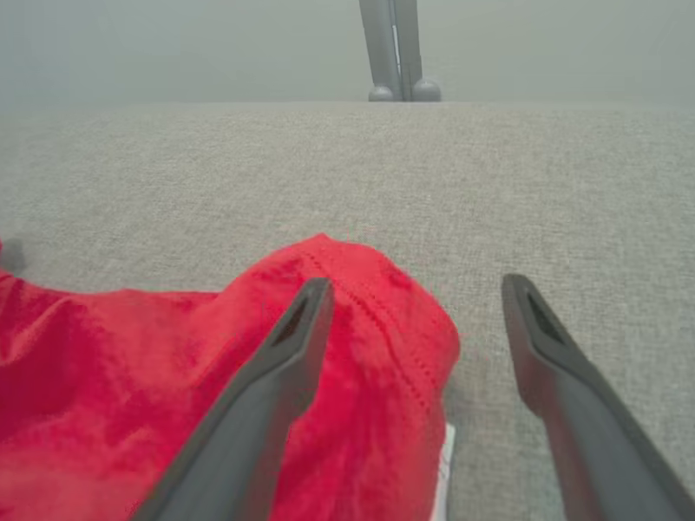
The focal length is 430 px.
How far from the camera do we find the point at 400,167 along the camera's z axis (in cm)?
23.0

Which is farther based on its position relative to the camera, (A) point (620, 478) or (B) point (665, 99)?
(B) point (665, 99)

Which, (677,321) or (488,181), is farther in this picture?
(488,181)

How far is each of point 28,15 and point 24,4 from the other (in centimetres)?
1.7

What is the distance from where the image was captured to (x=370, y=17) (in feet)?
1.846

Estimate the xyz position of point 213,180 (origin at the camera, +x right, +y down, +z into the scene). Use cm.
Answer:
(-7.4, -4.5, 25.3)

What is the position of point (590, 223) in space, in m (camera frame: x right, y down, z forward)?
(0.106, -0.016, 0.175)

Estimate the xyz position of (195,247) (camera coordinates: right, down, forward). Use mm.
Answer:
(-70, -6, 211)

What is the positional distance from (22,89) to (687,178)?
1.042 metres

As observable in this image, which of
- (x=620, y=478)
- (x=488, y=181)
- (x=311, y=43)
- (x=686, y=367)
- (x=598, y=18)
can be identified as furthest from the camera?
(x=311, y=43)

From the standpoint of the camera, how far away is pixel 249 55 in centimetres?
65.1

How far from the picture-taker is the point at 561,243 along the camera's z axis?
0.557ft

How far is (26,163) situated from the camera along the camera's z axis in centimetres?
32.1

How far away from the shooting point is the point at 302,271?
0.152m

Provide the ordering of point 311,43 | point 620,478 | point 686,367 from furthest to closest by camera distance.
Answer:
1. point 311,43
2. point 686,367
3. point 620,478

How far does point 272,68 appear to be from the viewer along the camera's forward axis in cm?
65.3

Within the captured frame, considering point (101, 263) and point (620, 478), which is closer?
point (620, 478)

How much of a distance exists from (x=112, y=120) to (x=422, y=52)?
403mm

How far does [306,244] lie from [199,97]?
2.191 ft

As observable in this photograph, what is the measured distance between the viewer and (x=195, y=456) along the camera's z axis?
6.6cm

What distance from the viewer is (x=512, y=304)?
0.093 meters

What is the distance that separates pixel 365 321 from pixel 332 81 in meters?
0.587

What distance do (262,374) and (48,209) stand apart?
244 mm
